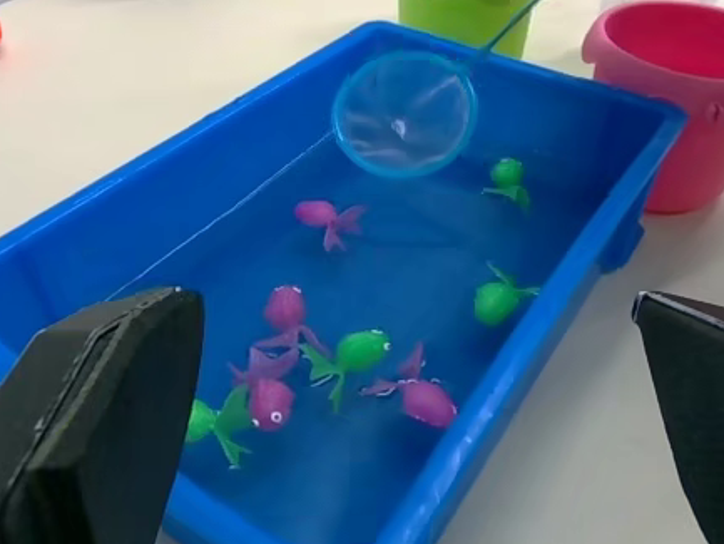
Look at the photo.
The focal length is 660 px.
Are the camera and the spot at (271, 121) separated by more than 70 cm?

no

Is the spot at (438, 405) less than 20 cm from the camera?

no

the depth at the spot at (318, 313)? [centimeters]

29.9 cm

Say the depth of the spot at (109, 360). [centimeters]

7.0 cm

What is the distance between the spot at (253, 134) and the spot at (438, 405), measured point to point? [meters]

0.163 m

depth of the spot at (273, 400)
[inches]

10.0 in

